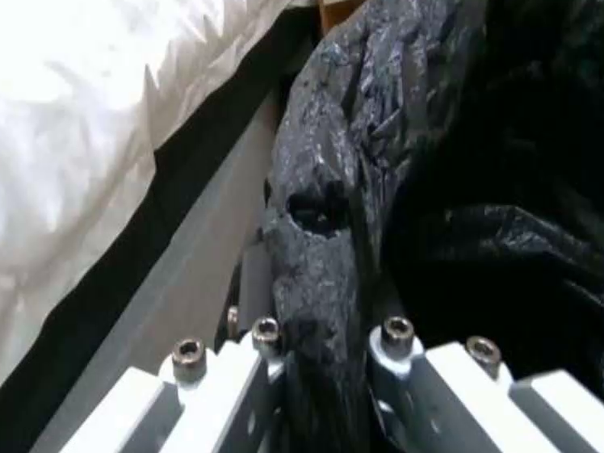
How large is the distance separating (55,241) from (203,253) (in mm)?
305

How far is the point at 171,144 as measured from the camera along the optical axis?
2.017 ft

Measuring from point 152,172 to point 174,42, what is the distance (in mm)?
150

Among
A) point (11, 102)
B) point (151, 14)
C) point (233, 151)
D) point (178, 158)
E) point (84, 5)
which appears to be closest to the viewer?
point (11, 102)

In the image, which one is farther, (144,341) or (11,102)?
(144,341)

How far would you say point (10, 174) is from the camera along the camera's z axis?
13.52 inches

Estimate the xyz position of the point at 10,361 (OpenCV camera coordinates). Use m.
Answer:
(-0.289, 0.100, 0.362)

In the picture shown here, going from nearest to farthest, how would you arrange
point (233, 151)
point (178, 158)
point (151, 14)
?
1. point (151, 14)
2. point (178, 158)
3. point (233, 151)

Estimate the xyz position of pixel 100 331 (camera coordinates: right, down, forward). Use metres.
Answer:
(-0.261, 0.102, 0.488)

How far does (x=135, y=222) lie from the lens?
537mm

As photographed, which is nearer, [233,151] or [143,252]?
[143,252]

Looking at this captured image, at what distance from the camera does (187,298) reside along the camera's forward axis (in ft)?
2.078

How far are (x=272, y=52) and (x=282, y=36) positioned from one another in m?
0.071

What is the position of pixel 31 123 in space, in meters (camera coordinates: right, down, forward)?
(-0.262, -0.075, 0.361)

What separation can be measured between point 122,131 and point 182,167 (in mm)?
197

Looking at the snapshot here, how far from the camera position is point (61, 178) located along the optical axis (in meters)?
0.387

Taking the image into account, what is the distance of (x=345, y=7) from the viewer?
108.6 centimetres

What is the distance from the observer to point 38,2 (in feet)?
1.262

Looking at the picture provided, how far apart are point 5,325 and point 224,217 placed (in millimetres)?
433

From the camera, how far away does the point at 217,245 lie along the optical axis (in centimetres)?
72.6

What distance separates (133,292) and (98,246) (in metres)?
0.112

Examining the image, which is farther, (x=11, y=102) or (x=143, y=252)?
(x=143, y=252)

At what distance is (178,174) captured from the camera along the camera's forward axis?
25.03 inches
